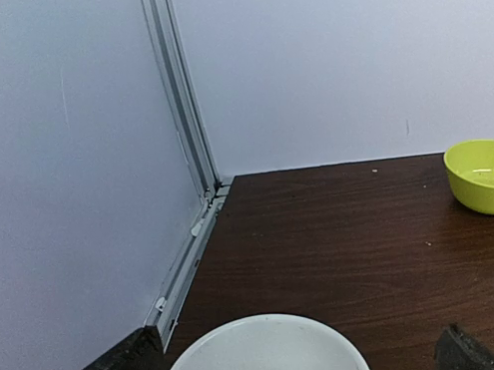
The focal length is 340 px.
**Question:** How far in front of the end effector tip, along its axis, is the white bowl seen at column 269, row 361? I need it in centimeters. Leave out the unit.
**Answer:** 6.3

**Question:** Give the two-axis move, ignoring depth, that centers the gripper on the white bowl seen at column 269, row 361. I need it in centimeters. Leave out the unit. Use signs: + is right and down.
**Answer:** (-1.9, +9.9)

